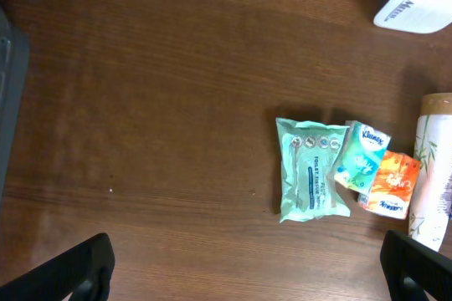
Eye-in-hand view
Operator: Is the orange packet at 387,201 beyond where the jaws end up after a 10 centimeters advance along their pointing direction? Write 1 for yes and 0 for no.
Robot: 1
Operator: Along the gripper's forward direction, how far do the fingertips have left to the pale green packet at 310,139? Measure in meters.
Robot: about 0.210 meters
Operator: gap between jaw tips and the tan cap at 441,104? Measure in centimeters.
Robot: about 32.2 centimeters
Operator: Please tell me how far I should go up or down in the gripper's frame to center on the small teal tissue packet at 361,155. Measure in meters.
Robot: down: 0.070 meters
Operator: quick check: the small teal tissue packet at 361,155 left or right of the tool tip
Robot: right
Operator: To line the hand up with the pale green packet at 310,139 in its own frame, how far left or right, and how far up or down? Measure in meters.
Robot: right: 0.069 meters, down: 0.050 meters
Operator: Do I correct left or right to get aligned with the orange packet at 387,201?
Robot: right
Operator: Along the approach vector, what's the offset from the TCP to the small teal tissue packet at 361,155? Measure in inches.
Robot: about 8.2 inches
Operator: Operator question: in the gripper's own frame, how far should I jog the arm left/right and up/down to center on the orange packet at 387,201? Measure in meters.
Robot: right: 0.166 meters, down: 0.126 meters
